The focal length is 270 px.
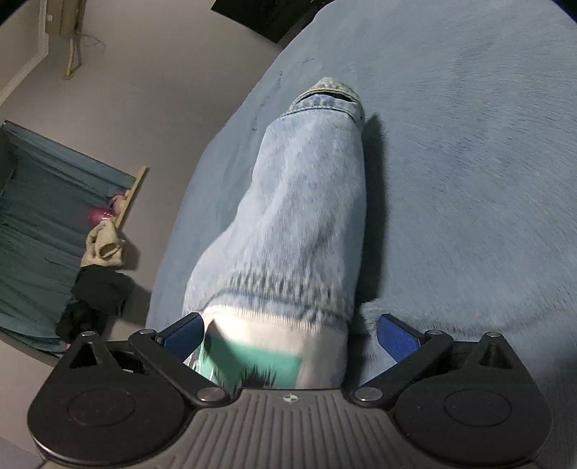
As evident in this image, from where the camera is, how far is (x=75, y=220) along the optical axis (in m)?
1.91

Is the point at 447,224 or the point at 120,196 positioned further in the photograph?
the point at 120,196

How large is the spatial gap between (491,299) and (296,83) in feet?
1.59

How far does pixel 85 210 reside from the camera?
6.422 feet

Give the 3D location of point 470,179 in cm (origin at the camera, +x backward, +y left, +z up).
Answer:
(-13.6, -11.3, 4.4)

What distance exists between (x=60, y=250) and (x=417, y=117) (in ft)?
8.82

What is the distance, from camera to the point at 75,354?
6.4 cm

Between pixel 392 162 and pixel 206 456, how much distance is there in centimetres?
21.4

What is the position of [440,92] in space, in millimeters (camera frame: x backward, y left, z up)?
(-164, -122, 125)

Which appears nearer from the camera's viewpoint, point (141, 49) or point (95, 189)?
point (141, 49)

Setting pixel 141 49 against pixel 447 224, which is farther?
pixel 141 49

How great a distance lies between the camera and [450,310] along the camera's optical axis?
126 millimetres

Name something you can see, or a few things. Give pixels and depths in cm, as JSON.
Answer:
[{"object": "bed cover", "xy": [469, 180], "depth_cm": 13.6}]

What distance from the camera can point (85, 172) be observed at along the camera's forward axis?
71.28 inches

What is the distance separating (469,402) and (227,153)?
2.500 ft

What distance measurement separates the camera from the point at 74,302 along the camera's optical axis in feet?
5.06

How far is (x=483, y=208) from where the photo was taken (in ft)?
0.41

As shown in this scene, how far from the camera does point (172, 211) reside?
2.04m
